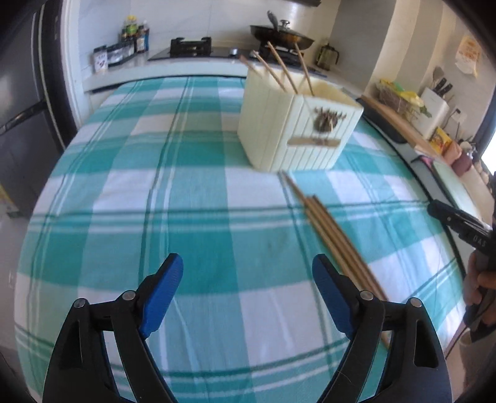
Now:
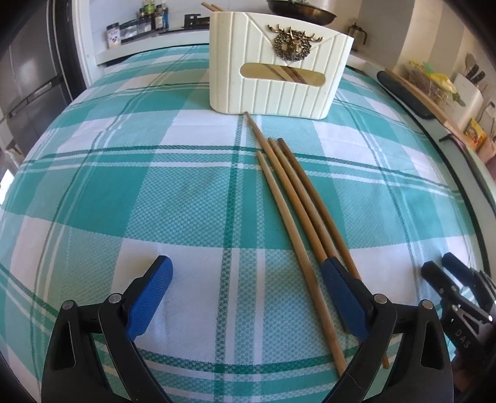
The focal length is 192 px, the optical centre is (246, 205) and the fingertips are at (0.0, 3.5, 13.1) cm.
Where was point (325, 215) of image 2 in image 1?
[354, 249]
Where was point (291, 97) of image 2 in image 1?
[315, 157]
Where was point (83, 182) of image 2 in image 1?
[162, 250]
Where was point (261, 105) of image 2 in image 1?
[294, 164]
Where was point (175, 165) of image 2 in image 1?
[253, 228]
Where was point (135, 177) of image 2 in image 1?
[222, 243]
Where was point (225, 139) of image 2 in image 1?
[279, 200]
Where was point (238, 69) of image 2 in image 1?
[286, 141]
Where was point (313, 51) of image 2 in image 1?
[337, 125]
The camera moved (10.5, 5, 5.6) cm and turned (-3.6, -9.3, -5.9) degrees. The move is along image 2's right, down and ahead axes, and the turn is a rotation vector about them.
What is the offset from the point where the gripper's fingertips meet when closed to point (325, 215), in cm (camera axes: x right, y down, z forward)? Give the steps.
In image 1: (354, 249)
Lens distortion: too large to triangulate
Estimated depth ≈ 14.2 cm
Right of the camera ≈ 6.2 cm
Down from the camera ≈ 0.8 cm
Offset = (right, down, depth) - fingertips = (6.2, 0.8, 14.2) - (0.0, 3.5, 13.1) = (6.2, -2.7, 1.1) cm
Between the fingers? no
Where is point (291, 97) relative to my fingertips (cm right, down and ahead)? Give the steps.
In image 1: (315, 157)
Lens distortion: large, but it has little effect on this depth
With the camera's turn undone = (315, 157) rotated by (3.6, 9.3, 5.9) degrees = (360, 149)
Shift in x = 360 - 291 = 69 px
Pixels from centre = 360 - 246 = 114 px
Depth = (focal length * move right - pixels from centre * move ahead) / shift = (192 * 10.5 - 114 * 5.6) / 69 = (2016 - 638.4) / 69 = 1377.6 / 69 = 20.0 cm
Right of the camera ≈ 5.4 cm
Down from the camera ≈ -13.0 cm
Offset = (right, down, depth) - fingertips = (5.4, -13.0, 20.0) - (0.0, 3.5, 13.1) = (5.4, -16.5, 6.9) cm
Between the fingers? no
